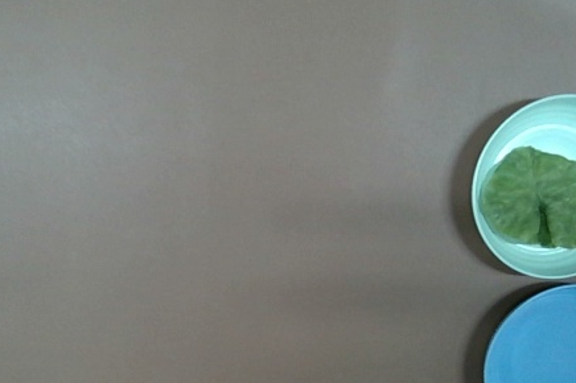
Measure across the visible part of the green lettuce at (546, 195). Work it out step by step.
Actual size ≈ 10.1 cm
Edges: (539, 244), (552, 154)
Size in pixels = √((552 − 539)² + (244 − 154)²) = 91 px
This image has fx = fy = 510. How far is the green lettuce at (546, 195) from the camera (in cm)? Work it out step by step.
Distance = focal length × actual size / size in pixels = 510 × 10.1 / 91 = 56.6 cm
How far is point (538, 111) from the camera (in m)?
0.548
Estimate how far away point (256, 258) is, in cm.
57.4
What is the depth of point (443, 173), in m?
0.570
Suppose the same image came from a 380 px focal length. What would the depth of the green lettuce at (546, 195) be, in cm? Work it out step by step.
Distance = focal length × actual size / size in pixels = 380 × 10.1 / 91 = 42.2 cm
